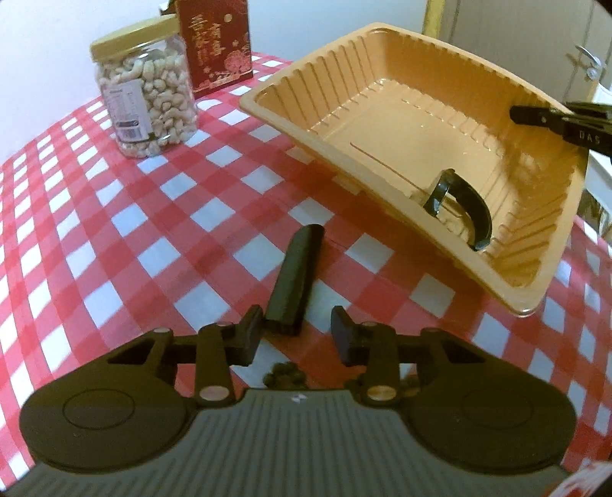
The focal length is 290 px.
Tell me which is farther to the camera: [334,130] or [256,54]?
[256,54]

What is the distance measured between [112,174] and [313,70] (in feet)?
0.768

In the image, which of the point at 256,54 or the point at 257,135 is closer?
the point at 257,135

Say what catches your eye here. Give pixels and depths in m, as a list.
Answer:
- black tube (295,279): 0.166 m
- tray (344,57): 0.253 m
- red box (216,42): 0.300 m
- red-and-white checked table (115,214): 0.220 m

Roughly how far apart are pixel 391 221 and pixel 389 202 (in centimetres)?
6.2

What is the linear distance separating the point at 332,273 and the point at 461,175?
0.513 ft

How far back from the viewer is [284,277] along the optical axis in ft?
0.553

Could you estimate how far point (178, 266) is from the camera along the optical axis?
0.192 metres

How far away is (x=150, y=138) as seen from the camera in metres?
0.256

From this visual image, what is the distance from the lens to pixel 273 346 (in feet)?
0.529

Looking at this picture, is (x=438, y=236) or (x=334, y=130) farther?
(x=334, y=130)

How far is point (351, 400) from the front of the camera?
5.8cm

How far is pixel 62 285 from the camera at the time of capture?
0.176 m

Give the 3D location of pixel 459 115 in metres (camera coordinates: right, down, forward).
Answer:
(0.176, -0.139, 0.251)

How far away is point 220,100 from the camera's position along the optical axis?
13.21 inches

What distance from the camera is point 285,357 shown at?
15.8 centimetres

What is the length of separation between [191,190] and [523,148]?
327mm

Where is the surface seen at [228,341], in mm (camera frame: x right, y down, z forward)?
(-24, 35, 96)
